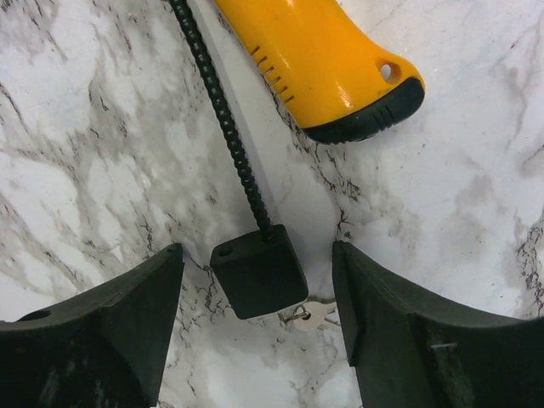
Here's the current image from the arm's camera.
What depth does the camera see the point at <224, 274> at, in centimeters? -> 13.9
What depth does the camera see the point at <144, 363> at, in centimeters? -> 9.9
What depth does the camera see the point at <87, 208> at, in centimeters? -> 14.4
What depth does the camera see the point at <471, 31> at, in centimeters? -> 11.2
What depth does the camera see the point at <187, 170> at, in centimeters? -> 13.6
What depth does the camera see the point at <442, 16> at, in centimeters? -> 11.0
